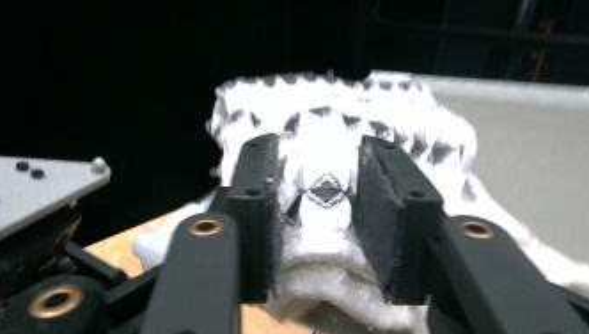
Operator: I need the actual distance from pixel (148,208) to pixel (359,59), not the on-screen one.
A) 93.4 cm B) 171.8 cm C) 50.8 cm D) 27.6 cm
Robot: A)
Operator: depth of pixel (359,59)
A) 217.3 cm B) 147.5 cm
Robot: B)
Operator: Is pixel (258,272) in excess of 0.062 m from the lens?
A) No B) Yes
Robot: B)
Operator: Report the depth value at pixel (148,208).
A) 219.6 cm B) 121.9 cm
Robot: B)
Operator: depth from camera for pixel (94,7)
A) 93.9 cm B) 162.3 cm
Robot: A)
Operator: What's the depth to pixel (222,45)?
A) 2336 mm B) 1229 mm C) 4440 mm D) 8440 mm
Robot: B)
